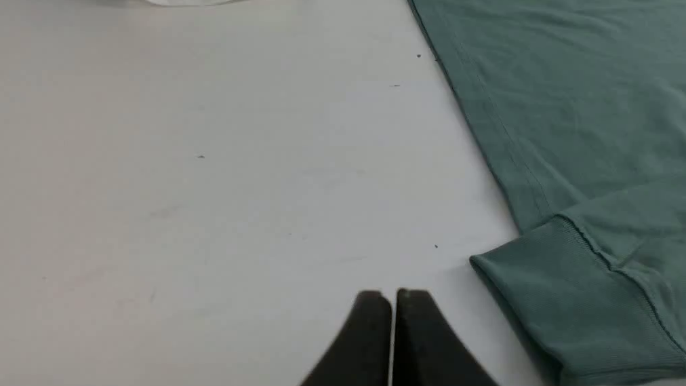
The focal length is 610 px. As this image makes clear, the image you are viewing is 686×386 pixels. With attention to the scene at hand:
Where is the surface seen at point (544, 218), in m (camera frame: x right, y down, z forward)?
(0.108, 0.014, 0.323)

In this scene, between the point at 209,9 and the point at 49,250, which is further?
the point at 209,9

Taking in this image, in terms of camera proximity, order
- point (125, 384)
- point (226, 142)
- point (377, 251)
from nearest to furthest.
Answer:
point (125, 384) → point (377, 251) → point (226, 142)

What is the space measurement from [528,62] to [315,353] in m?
0.290

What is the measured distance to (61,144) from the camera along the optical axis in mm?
377

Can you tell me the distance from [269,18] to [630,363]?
0.379 meters

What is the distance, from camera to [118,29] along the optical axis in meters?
0.490

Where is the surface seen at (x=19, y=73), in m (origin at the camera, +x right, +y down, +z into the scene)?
(-0.223, -0.083, 0.439)

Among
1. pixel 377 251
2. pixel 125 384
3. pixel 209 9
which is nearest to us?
pixel 125 384

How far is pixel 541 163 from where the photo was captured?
35.9 cm

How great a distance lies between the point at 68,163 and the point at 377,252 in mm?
189

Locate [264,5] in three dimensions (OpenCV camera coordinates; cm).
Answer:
(-6.7, -16.0, 52.4)

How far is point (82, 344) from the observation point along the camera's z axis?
10.60 inches

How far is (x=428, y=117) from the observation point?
1.300 feet

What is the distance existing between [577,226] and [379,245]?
4.13 inches

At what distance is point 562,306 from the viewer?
0.899 ft

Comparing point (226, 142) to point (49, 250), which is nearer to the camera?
point (49, 250)

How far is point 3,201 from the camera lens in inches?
13.31

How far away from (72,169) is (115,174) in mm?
24

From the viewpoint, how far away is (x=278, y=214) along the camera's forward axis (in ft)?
1.080

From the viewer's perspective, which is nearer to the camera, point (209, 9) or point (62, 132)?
point (62, 132)

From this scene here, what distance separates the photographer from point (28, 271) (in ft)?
0.986

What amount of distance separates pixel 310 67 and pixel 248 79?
0.149 feet
